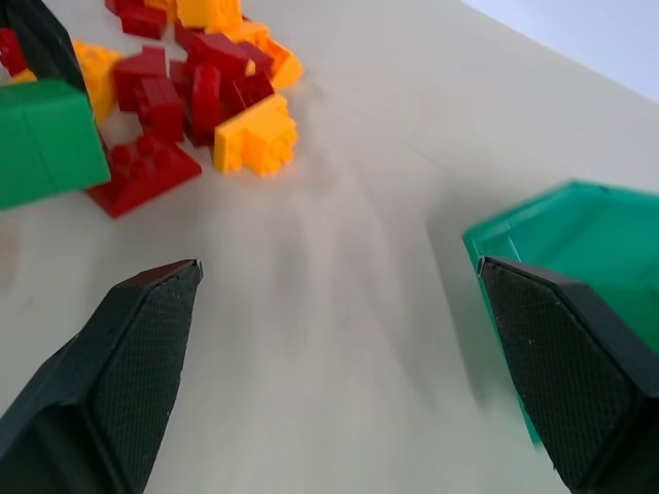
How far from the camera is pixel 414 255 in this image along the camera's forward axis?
0.829 ft

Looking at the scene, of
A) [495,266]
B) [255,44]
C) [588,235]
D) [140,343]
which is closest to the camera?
[140,343]

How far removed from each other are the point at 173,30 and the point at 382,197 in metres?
0.23

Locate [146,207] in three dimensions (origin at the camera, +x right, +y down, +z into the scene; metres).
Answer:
(-0.101, -0.022, 0.231)

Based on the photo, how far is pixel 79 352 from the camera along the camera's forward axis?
2.37 inches

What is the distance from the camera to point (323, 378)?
0.19 m

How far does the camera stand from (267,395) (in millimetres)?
181

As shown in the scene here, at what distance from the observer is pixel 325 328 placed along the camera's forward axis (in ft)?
0.69

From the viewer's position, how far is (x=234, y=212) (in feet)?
0.80

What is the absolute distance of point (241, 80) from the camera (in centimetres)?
27.2

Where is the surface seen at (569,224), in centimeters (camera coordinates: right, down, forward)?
(13.8, -1.2, 22.7)

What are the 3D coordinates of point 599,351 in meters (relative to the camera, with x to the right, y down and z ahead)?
(0.042, 0.016, 0.061)

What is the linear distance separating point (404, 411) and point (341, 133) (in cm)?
20.8

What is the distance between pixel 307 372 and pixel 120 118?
20.1cm

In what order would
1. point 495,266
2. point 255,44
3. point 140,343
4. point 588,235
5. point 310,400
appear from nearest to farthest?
1. point 140,343
2. point 495,266
3. point 310,400
4. point 588,235
5. point 255,44

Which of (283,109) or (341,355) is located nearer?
(341,355)

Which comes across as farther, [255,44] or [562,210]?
[255,44]

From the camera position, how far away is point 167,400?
7.8 cm

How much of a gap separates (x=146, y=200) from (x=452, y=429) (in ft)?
0.66

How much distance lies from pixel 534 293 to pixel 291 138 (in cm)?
20.6

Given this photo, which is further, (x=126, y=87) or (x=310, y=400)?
(x=126, y=87)

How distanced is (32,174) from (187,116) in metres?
0.12

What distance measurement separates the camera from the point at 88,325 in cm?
6.5
